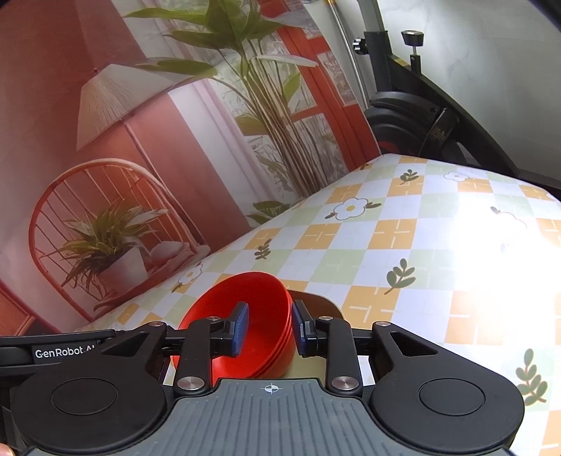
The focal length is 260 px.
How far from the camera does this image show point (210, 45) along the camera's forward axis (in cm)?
42.9

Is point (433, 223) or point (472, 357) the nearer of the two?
point (472, 357)

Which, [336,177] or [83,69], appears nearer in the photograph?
[83,69]

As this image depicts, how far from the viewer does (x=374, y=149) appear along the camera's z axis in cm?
60.8

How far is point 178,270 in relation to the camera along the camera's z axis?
0.623 meters

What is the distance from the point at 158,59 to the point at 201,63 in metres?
0.093

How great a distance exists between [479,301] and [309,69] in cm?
57.2

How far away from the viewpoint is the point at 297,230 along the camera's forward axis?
0.414m

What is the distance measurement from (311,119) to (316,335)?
22.45 inches

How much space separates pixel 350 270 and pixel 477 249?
0.152m

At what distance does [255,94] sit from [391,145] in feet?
1.401

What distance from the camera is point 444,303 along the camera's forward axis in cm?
19.6

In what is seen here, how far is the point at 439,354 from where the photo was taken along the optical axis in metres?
0.061

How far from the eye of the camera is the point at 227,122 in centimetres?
52.0

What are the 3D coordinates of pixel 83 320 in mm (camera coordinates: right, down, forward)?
(-530, 216, 594)

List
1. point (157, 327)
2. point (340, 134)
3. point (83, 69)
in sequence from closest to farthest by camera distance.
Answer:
point (157, 327) < point (83, 69) < point (340, 134)

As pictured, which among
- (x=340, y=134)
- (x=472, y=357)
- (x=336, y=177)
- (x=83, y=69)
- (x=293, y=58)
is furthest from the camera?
(x=336, y=177)

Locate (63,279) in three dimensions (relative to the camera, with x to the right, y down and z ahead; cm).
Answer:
(-52.6, 8.9, 52.0)

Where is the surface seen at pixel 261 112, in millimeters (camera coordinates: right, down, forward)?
(-14, -294, 527)

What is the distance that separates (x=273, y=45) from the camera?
1.519ft

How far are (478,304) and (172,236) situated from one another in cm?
59.7

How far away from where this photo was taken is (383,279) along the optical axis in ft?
0.843

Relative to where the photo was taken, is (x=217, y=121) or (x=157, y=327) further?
(x=217, y=121)
